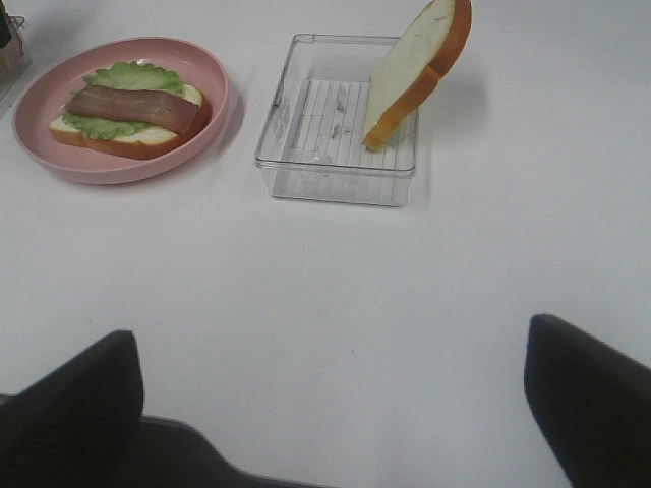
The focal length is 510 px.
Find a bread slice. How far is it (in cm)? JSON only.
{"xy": [425, 51], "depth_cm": 41.8}
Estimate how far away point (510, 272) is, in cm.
38.9
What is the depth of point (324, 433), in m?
0.32
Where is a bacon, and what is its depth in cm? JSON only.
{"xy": [164, 109], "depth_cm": 47.1}
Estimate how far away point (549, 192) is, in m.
0.44
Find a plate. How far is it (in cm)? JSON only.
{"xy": [42, 104], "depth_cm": 51.7}
